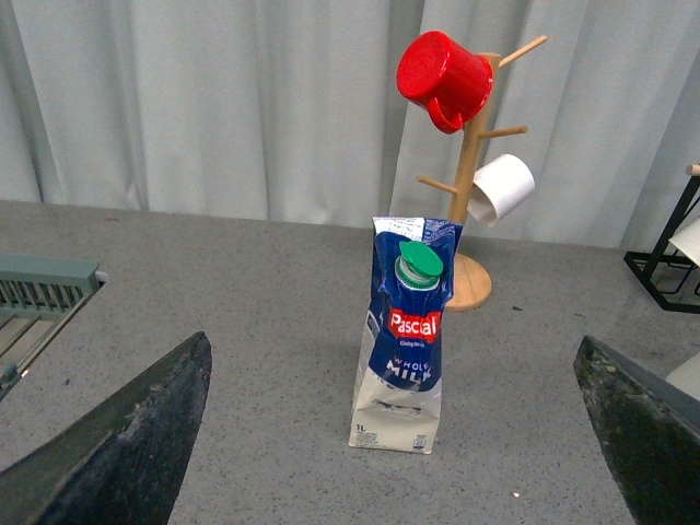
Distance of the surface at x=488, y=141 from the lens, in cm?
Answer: Roughly 62.5 cm.
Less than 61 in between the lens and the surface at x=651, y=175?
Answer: Yes.
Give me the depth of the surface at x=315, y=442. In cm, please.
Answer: Roughly 38.9 cm.
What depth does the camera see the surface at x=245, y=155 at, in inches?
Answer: Roughly 26.3 in.
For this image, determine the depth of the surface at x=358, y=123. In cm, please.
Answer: Roughly 62.7 cm.
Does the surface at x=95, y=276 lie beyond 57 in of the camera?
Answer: No.
